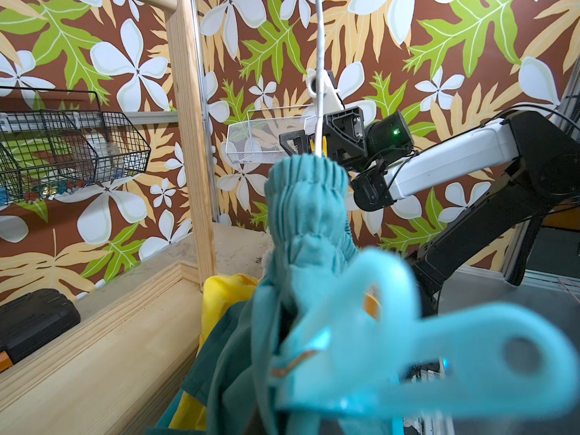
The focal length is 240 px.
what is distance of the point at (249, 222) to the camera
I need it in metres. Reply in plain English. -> In this image, the depth of the point at (249, 222) is roughly 1.02 metres.
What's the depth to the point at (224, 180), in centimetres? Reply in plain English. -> The point at (224, 180) is at a depth of 99 centimetres.
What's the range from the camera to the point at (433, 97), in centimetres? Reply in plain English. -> In this image, the depth of the point at (433, 97) is roughly 62 centimetres.
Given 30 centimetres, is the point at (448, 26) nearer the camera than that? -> no
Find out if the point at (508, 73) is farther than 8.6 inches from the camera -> yes
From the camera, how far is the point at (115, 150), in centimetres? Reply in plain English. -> The point at (115, 150) lies at roughly 58 centimetres from the camera.
